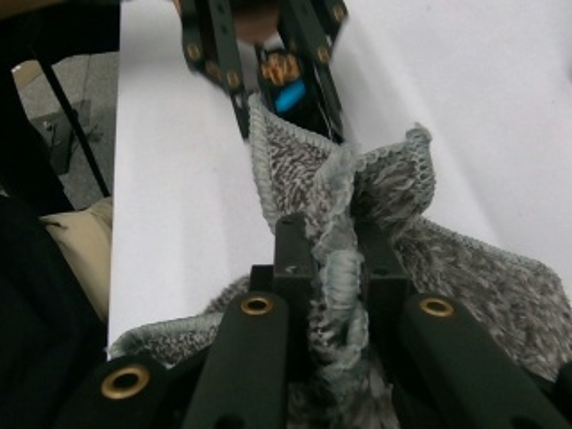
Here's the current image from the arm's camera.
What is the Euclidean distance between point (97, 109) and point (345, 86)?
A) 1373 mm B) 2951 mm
A
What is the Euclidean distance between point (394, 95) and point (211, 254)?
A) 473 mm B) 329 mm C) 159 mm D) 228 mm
C
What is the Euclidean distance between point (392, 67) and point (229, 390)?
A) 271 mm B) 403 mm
A
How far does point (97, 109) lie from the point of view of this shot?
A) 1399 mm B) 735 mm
A
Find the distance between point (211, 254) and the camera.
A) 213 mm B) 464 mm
A
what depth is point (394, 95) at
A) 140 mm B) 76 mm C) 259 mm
C
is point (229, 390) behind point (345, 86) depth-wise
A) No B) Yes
A
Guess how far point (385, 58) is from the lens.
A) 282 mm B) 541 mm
A
